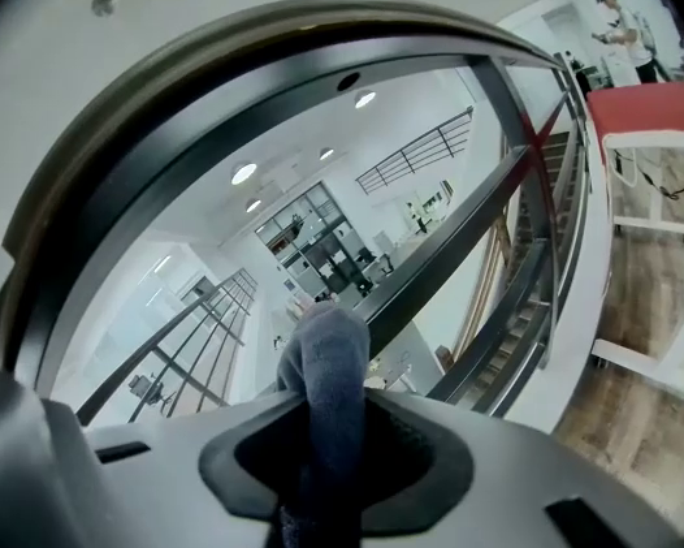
In camera coordinates, the spot at pixel (341, 247) has a depth of 895 cm.
The distance from the camera to the spot at pixel (393, 176) comes out to 676 cm.
The camera sees the spot at pixel (486, 155) at a depth of 260 cm.
Along the camera's viewing axis, the spot at pixel (389, 171) is 667 cm out.
Of the spot at pixel (485, 167) and the spot at pixel (462, 138), the shallower in depth is the spot at pixel (485, 167).
The camera is separated from the spot at pixel (446, 138) by 445 cm.
